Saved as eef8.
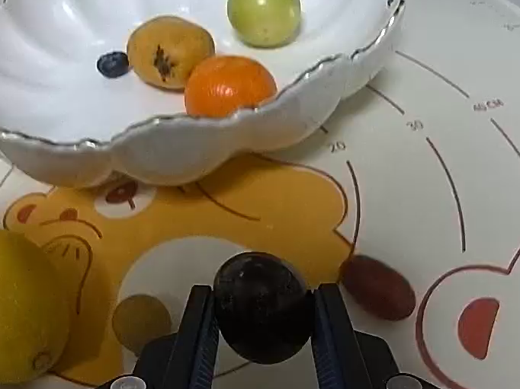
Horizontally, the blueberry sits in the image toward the left.
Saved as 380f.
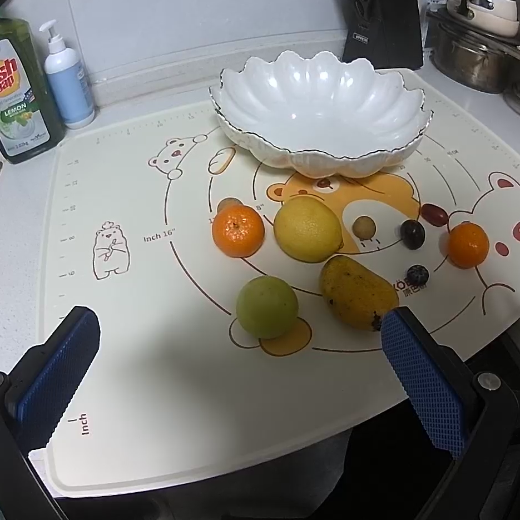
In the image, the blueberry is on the right.
